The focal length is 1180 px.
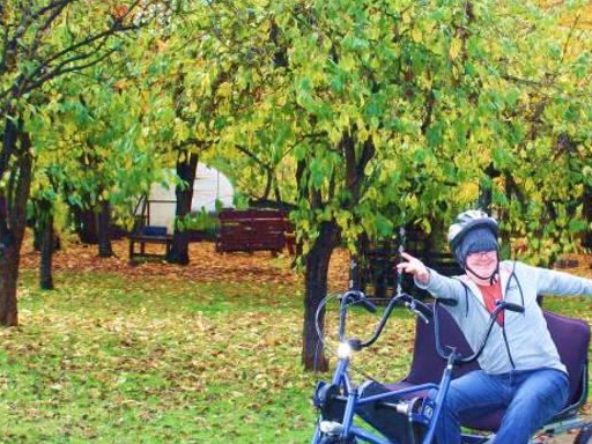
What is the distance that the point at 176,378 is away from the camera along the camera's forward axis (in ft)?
38.7

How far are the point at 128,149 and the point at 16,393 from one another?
8.01 feet

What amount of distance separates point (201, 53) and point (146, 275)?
13.7 meters

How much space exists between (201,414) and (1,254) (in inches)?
230

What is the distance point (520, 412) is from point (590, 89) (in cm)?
626

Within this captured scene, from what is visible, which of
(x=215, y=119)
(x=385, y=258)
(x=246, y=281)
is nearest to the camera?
(x=215, y=119)

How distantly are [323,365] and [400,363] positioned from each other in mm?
1204

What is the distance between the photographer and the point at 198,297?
19.8 m

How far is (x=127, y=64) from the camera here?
1007 cm

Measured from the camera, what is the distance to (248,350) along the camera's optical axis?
541 inches

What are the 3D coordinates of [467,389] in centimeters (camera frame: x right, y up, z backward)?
(93, -90, -633)

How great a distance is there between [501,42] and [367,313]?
8183 millimetres

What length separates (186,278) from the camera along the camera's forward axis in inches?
913

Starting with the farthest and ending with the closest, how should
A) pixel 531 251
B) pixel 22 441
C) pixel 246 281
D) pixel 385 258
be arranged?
1. pixel 246 281
2. pixel 385 258
3. pixel 531 251
4. pixel 22 441

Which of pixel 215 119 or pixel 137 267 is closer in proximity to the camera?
pixel 215 119

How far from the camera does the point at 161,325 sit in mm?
15932

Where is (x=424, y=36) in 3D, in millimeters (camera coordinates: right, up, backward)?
(1043, 1501, -9518)

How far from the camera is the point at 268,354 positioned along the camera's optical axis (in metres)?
13.5

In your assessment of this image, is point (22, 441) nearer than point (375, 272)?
Yes

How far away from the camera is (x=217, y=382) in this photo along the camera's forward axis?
11.6m

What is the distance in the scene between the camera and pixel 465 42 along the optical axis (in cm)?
970

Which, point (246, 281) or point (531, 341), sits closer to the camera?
point (531, 341)

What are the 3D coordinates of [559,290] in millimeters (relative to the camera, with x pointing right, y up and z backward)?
(1439, -377, -6406)
